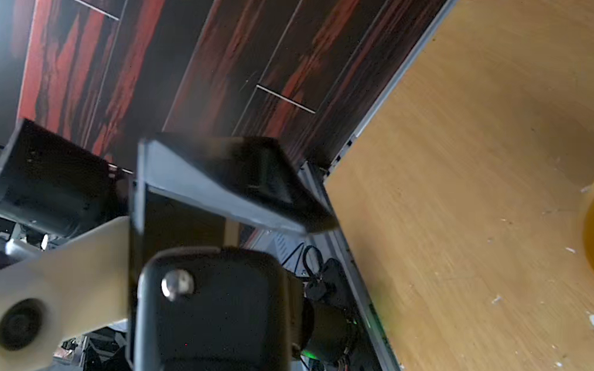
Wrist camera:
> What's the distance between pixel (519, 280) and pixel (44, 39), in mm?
622 mm
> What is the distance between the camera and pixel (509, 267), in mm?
385 mm
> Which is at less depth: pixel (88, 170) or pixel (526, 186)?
pixel (88, 170)
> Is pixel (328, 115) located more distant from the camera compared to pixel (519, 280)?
yes
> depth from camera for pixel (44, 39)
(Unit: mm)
513 mm
